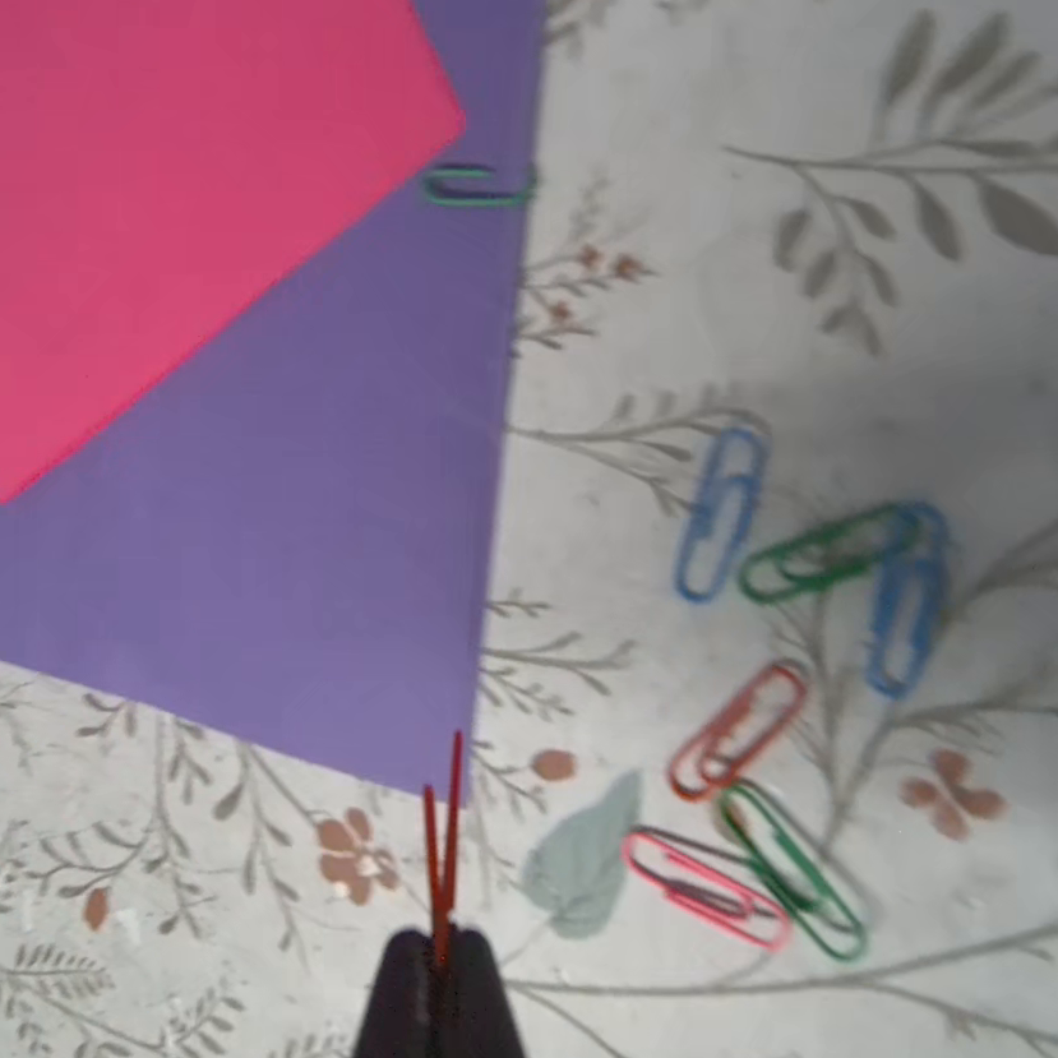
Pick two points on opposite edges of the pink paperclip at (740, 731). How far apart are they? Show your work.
True size: about 2.9 cm
Endpoints: (676, 794), (801, 672)
Apparent size = sqrt((801 - 676)^2 + (794 - 672)^2) = 175 px
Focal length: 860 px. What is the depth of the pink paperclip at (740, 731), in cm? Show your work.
Distance from the camera = focal length * true size / apparent size = 860 * 2.9 / 175 = 14.3 cm
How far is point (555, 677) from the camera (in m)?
0.157
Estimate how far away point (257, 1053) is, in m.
0.190
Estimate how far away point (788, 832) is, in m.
0.139
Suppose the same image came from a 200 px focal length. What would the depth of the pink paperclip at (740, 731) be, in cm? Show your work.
Distance from the camera = focal length * true size / apparent size = 200 * 2.9 / 175 = 3.3 cm
